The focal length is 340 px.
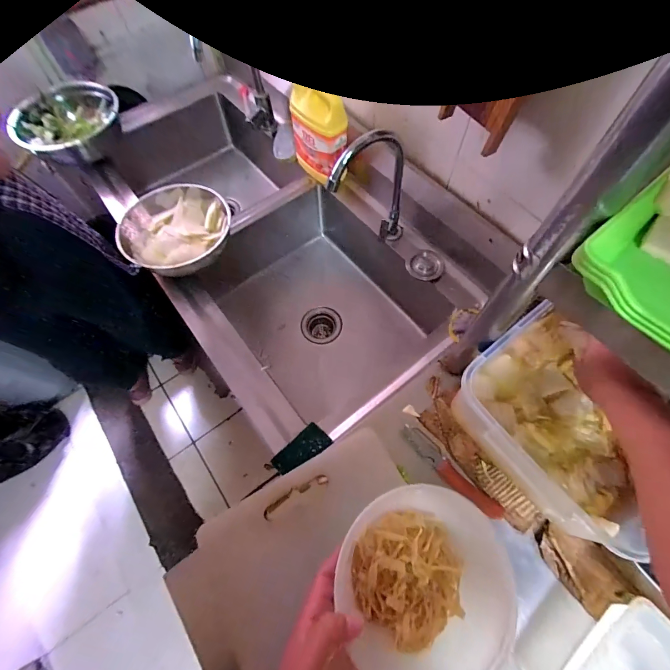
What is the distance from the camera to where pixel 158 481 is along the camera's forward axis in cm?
135.6

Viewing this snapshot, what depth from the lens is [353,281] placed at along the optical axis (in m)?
0.990

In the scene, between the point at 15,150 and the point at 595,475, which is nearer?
the point at 595,475

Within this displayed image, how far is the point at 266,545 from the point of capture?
46.6cm

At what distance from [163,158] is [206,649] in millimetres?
1320

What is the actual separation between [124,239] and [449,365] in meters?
0.739

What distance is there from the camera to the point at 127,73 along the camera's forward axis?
44.31 inches

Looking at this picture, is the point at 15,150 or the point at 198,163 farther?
the point at 198,163

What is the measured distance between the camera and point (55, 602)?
1.276 meters

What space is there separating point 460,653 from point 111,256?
3.549ft

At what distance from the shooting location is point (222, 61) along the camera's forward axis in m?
1.154

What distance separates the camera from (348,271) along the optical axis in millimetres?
997

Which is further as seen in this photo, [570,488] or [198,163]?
[198,163]

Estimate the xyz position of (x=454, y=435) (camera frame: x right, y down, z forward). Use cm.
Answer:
(17.9, 15.0, 51.4)

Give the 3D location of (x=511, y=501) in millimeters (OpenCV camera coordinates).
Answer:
(245, 231, 475)

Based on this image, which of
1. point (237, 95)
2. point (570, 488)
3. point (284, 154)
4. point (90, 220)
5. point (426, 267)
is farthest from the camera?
point (90, 220)

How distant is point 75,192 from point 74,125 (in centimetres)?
31.2

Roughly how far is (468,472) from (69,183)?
4.980 feet

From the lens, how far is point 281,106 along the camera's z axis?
992mm

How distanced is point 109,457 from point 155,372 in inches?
17.31

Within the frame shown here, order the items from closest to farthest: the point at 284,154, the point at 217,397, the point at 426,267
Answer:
the point at 426,267
the point at 284,154
the point at 217,397

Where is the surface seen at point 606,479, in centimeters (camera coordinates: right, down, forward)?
(35.2, 18.7, 44.3)

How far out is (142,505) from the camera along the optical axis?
1.306 metres
